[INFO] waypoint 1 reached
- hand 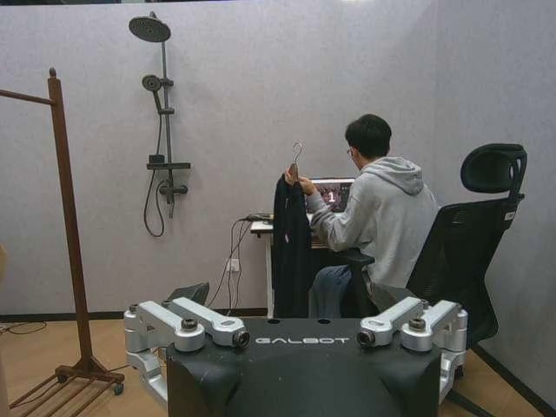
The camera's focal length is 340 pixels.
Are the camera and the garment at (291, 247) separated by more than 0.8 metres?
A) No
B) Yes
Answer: B)
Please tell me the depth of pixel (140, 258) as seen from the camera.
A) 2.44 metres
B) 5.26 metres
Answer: A)
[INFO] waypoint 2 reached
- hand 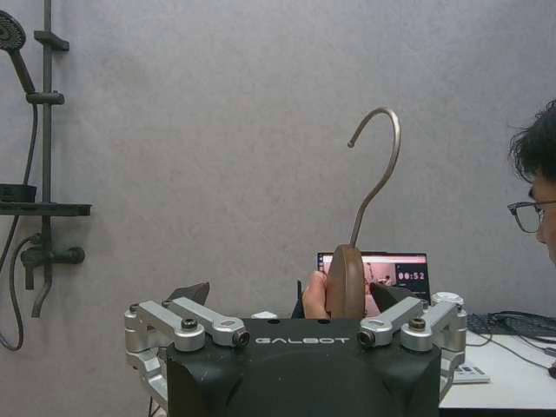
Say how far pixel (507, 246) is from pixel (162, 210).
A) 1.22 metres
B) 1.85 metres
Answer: A)
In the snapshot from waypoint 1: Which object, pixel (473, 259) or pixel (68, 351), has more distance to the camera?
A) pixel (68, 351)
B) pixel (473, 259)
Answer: A)
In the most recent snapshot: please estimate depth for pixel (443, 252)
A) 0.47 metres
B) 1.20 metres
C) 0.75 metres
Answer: B)
